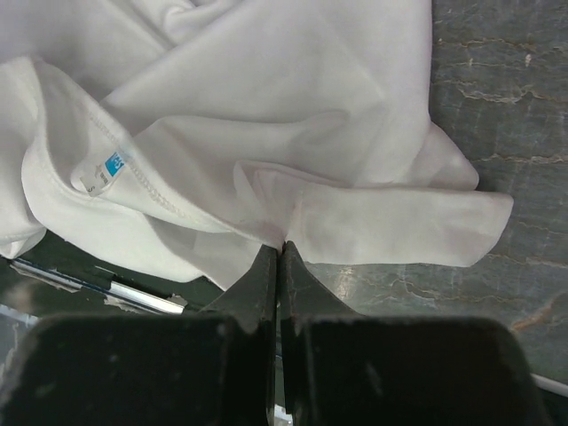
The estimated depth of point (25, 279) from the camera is 12.6 inches.
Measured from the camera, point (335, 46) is 8.6 inches away.
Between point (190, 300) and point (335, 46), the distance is 9.0 inches.
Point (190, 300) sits 11.8 inches from the camera.
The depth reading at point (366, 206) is 8.7 inches.
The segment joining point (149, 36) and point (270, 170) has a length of 4.8 inches.
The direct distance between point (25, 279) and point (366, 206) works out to 12.5 inches.
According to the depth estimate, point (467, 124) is 8.9 inches from the camera.
